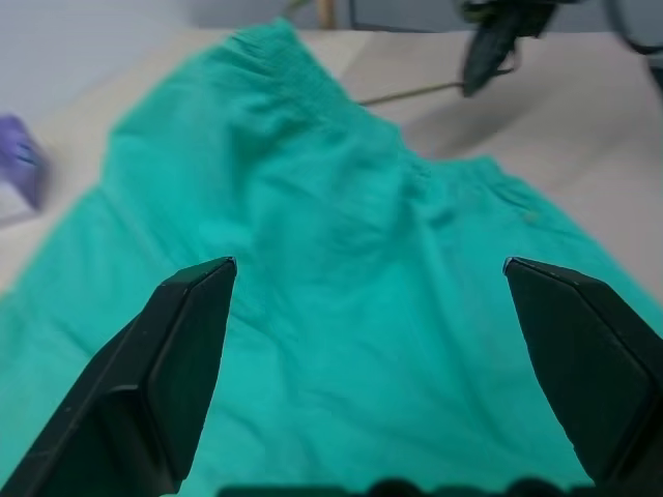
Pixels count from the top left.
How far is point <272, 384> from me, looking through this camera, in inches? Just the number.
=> 9.6
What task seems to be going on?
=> The robot seems to be handling a green garment or cloth on a table.
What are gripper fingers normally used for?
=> They are used to grasp and hold objects.
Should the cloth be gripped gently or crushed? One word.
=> Gently
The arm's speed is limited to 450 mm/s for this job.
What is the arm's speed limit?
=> 450 mm/s
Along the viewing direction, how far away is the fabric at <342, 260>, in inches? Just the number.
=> 11.4
